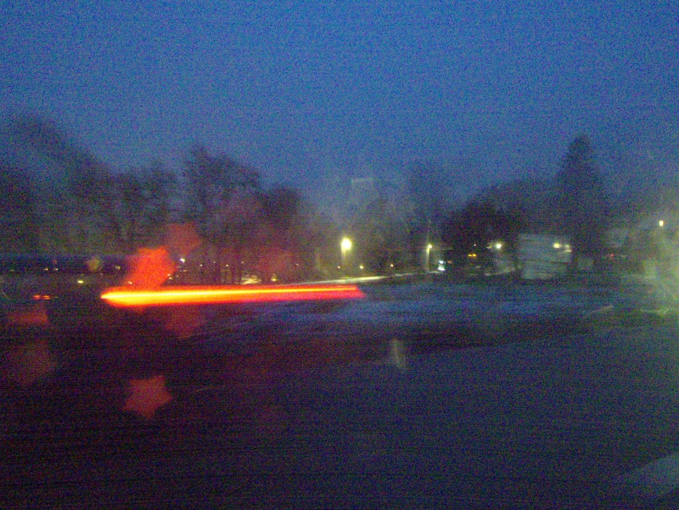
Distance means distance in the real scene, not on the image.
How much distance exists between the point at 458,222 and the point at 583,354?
38.8 meters

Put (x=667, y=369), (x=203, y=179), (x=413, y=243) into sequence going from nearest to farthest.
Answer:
(x=667, y=369) → (x=413, y=243) → (x=203, y=179)

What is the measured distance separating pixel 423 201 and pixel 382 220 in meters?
5.25

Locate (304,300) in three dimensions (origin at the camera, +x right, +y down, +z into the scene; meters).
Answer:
(-0.27, 0.34, 3.30)

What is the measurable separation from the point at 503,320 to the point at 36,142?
52288mm

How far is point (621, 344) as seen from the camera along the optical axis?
7.32 m

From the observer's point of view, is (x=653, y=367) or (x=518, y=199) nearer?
(x=653, y=367)

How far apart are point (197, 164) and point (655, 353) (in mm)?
62911

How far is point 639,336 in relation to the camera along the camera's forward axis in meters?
8.04

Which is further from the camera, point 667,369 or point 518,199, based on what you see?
point 518,199

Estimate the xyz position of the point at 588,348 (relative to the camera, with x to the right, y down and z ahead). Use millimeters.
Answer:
(4201, 1514, 7027)

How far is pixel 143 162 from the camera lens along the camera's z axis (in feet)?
177

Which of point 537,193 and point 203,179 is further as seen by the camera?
point 203,179

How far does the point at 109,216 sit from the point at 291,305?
64.0m

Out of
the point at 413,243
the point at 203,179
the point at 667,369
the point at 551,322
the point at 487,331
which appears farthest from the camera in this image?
the point at 203,179

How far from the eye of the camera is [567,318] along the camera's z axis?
9244 millimetres

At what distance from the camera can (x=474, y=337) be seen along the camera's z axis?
299 inches

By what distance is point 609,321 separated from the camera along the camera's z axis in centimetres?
972

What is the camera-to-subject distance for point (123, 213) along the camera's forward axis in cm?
6101

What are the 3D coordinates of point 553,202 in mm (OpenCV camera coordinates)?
(25658, -6048, 50120)

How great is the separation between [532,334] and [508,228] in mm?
38263

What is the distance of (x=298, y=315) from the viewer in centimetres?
369

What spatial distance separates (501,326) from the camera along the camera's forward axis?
26.6 ft
